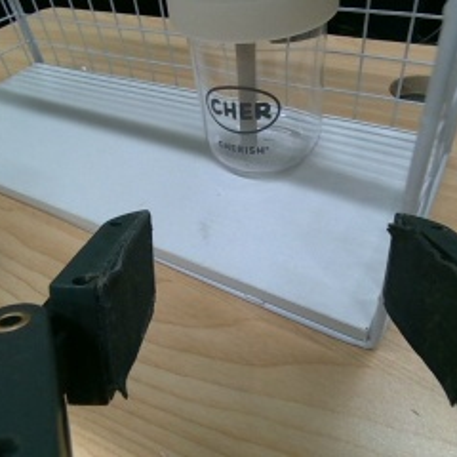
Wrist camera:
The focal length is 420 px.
What's farther from the viewpoint: the dark logo or the white lid seen at column 231, row 21?
Answer: the dark logo
Need to know how long the dark logo is before moving on.
Answer: 1.5 in
0.39 in wide hole, the dark logo pass or not
Answer: no
